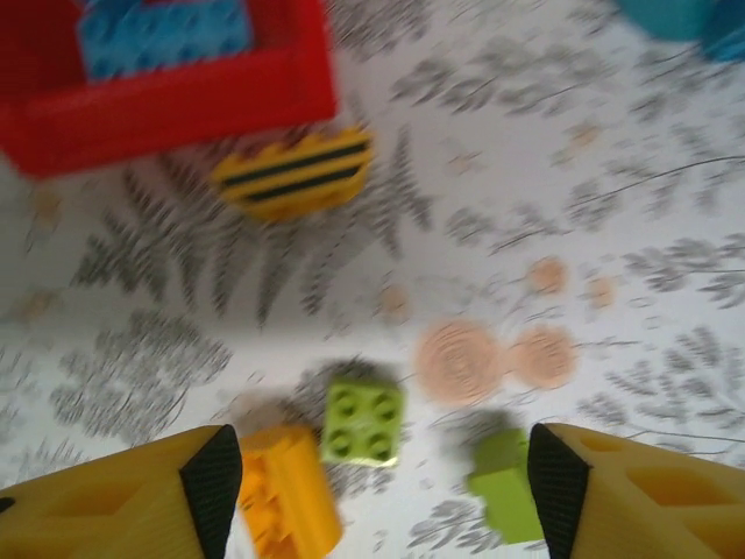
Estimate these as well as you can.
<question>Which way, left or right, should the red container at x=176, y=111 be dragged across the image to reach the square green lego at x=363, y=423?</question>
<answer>right</answer>
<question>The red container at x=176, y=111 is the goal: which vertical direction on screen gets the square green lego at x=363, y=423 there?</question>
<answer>up</answer>
